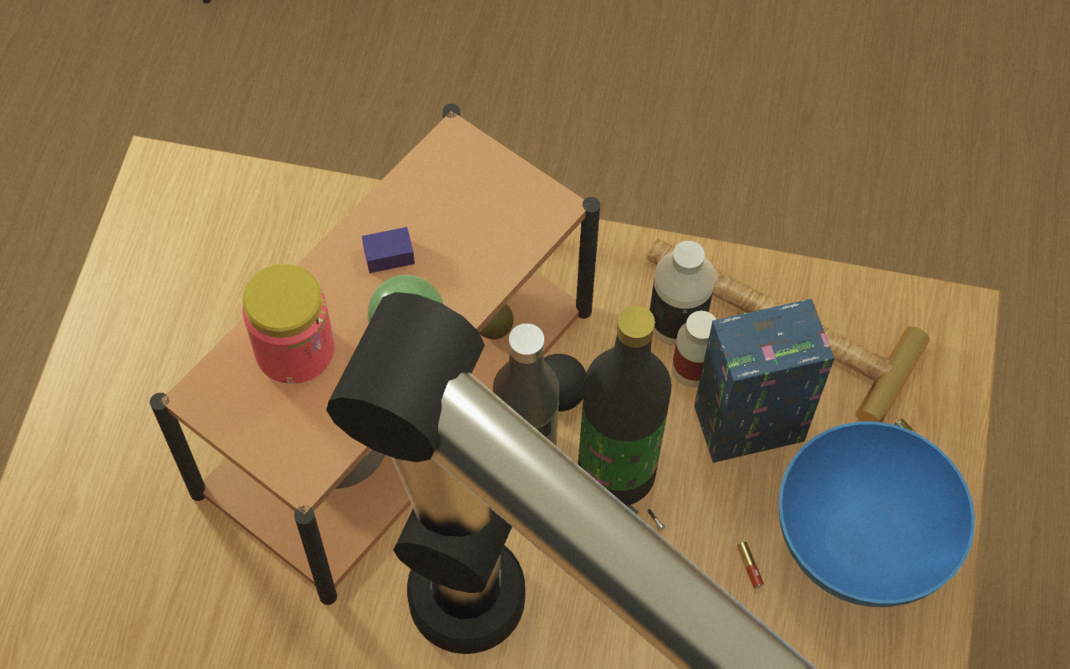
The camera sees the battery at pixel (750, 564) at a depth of 1.57 meters.
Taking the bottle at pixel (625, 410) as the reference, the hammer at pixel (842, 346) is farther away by 0.23 meters.
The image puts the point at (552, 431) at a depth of 1.56 meters.
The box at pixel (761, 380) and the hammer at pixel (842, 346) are 0.21 meters apart.
